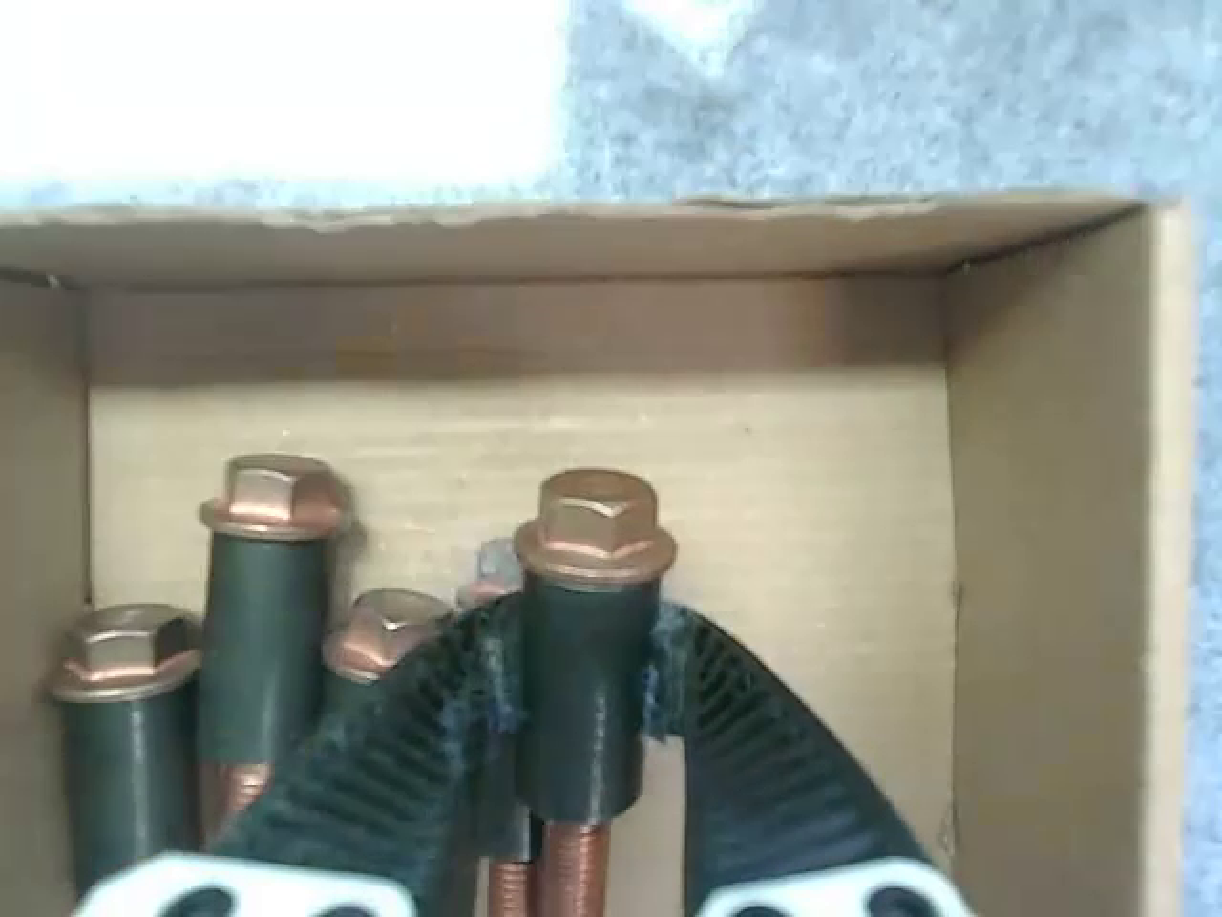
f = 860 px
Teleop here, how wide is the copper hex-head bolt @ [596, 533] so I can set the jaws? Use millimetres.
18 millimetres

How far does the copper hex-head bolt @ [596, 533] lie from the point of view of this shot? Use millimetres.
107 millimetres

